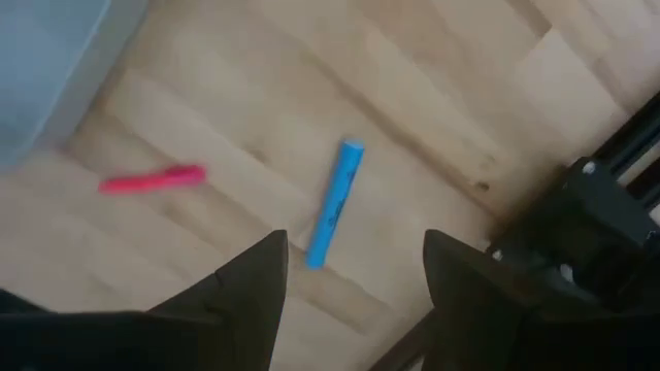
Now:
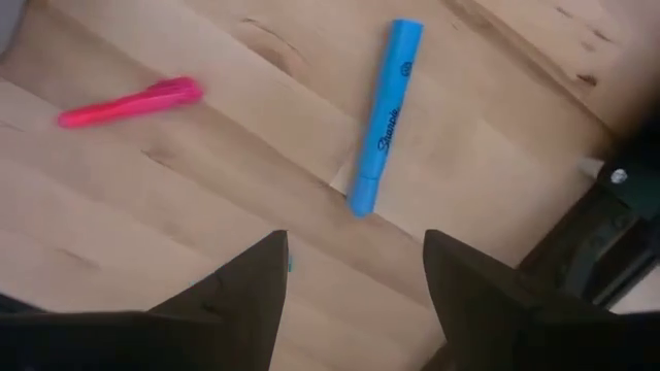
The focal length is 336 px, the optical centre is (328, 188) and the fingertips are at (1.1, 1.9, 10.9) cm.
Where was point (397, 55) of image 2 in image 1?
[344, 167]
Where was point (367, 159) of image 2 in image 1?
[321, 230]
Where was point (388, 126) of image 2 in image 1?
[336, 211]
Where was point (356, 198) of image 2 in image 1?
[312, 255]
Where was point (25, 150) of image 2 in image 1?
[73, 205]
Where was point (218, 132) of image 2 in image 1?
[215, 202]
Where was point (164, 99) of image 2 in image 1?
[178, 178]
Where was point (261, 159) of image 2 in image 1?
[245, 222]
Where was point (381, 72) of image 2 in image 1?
[332, 177]
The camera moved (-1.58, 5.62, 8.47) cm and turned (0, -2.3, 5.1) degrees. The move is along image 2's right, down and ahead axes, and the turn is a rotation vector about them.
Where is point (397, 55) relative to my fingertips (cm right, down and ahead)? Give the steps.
In image 1: (344, 167)
Lens distortion: small
With the camera's turn undone = (344, 167) rotated by (0, 2.3, -5.1) degrees = (356, 165)
Disparity in y = 165 − 55 = 110 px
Pixels from centre = 165 − 188 = -23 px
Depth = (focal length × move down − pixels from centre × move ahead) ÷ disparity = (336 × 5.62 − (-23) × 8.47) ÷ 110 = (1888.32 − (-194.81)) ÷ 110 = 2083.13 ÷ 110 = 18.9 cm
Right of the camera = (x − centre x) × depth ÷ focal length = (397 − 328) × 18.9 ÷ 336 = 3.9 cm
Down from the camera = (y − centre y) × depth ÷ focal length = (55 − 188) × 18.9 ÷ 336 = -7.5 cm
From the fingertips = (right, down, depth) − fingertips = (3.9, -7.5, 18.9) − (1.1, 1.9, 10.9) = (2.8, -9.4, 8.0) cm
Would the fingertips close on that exact spot? no
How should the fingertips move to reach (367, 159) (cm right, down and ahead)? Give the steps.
In image 1: (321, 230)
Lens distortion: small
With the camera's turn undone = (321, 230) rotated by (0, 2.3, -5.1) degrees = (338, 230)
Disparity in y = 230 − 159 = 71 px
Pixels from centre = 230 − 188 = 42 px
Depth = (focal length × move down − pixels from centre × move ahead) ÷ disparity = (336 × 5.62 − 42 × 8.47) ÷ 71 = (1888.32 − 355.74) ÷ 71 = 1532.58 ÷ 71 = 21.6 cm
Right of the camera = (x − centre x) × depth ÷ focal length = (367 − 328) × 21.6 ÷ 336 = 2.5 cm
Down from the camera = (y − centre y) × depth ÷ focal length = (159 − 188) × 21.6 ÷ 336 = -1.9 cm
From the fingertips = (right, down, depth) − fingertips = (2.5, -1.9, 21.6) − (1.1, 1.9, 10.9) = (1.4, -3.8, 10.7) cm
Would the fingertips close on that exact spot? no
